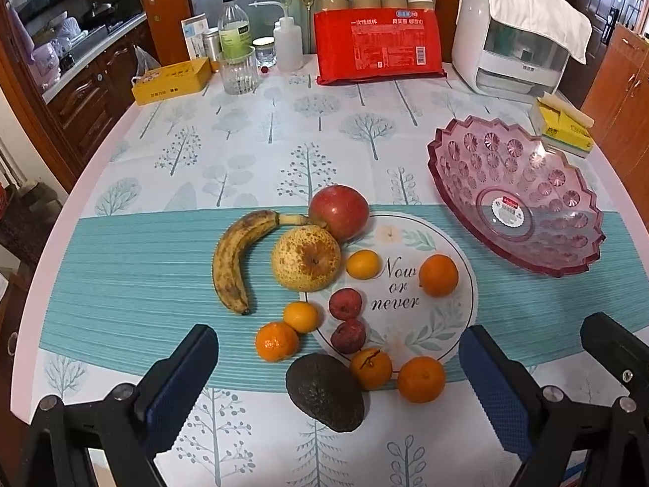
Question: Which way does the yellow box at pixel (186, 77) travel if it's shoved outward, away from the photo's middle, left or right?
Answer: left

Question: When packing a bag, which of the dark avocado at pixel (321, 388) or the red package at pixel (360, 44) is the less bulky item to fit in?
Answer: the dark avocado

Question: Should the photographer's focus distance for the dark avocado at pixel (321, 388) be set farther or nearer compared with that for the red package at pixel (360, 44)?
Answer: nearer

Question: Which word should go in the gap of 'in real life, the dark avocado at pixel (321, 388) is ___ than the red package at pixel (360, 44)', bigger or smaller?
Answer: smaller

